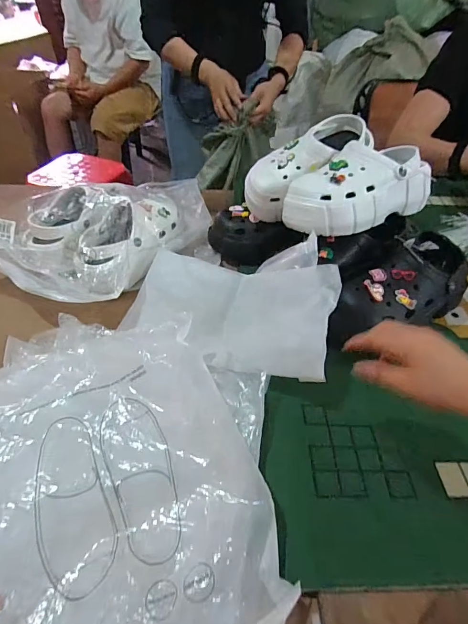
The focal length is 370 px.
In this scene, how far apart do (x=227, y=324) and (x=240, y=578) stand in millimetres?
317

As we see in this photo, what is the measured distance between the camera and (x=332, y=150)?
613 millimetres

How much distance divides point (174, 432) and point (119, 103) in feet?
6.51

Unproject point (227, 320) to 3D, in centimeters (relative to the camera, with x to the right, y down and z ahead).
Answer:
(-1.0, 1.4, 57.0)

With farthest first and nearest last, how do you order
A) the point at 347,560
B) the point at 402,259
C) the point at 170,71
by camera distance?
the point at 170,71 → the point at 402,259 → the point at 347,560

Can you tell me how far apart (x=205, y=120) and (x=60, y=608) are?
4.278ft

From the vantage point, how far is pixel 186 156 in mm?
1357

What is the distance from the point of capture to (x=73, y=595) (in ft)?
1.14

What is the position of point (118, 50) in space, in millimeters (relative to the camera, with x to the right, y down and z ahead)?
(-587, -1329, 1900)

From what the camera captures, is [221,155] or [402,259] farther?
[221,155]

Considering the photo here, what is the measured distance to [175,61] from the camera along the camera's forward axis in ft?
3.49

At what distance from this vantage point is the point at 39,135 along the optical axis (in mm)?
2161

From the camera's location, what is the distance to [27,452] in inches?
16.77

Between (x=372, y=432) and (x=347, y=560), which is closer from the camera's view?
(x=347, y=560)

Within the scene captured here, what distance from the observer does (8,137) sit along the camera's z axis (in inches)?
83.29

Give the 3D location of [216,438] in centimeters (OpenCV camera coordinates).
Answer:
(-2.1, 14.8, 43.7)

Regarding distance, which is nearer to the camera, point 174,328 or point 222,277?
point 174,328

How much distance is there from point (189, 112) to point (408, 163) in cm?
90.8

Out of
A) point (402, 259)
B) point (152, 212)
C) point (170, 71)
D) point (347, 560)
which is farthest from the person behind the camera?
point (170, 71)

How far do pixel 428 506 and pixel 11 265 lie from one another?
0.66 metres

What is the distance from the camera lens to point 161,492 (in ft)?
1.34

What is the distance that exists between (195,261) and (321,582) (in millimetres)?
458

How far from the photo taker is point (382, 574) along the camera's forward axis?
38.1cm
